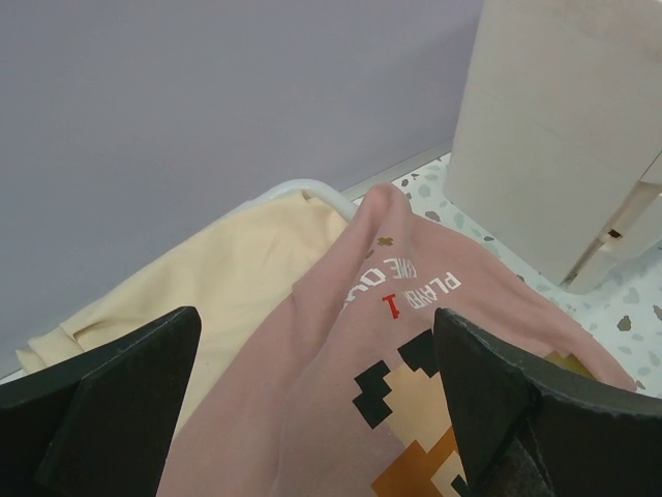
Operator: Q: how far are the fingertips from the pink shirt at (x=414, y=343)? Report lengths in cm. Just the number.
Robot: 8.4
